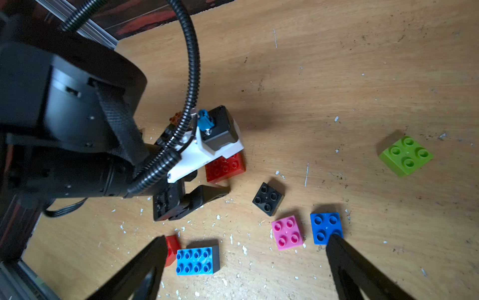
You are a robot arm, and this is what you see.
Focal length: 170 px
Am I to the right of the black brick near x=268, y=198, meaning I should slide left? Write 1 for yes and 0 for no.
0
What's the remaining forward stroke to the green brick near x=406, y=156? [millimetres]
100 millimeters
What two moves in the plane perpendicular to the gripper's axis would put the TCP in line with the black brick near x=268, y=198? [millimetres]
right by 34 millimeters, down by 72 millimeters
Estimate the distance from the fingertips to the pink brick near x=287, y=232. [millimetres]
134 millimeters
